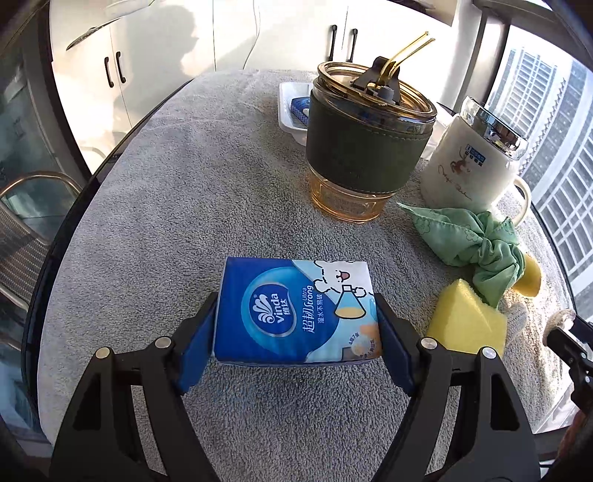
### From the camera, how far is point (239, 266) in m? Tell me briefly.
0.107m or so.

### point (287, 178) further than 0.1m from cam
Yes.

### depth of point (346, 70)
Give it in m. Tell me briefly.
Looks like 0.133m.

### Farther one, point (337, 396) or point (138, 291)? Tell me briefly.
That would be point (138, 291).

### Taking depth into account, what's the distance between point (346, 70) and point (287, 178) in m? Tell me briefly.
Straight line: 0.114m.

